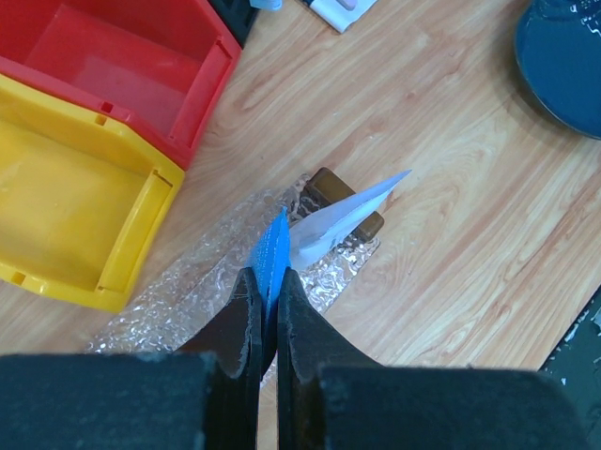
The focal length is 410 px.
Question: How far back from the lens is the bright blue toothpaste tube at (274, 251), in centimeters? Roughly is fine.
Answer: 11 centimeters

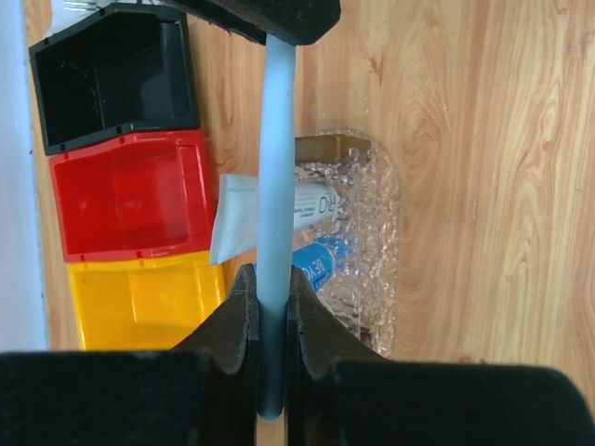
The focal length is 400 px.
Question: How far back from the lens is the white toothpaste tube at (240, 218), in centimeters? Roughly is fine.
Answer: 22 centimeters

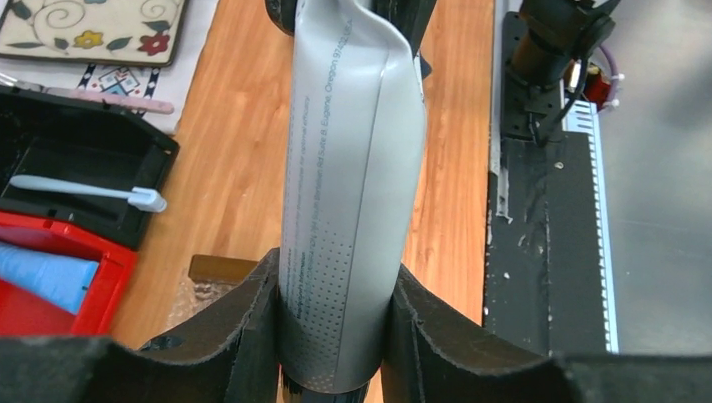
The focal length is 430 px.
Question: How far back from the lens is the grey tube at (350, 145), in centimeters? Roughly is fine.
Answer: 8 centimeters

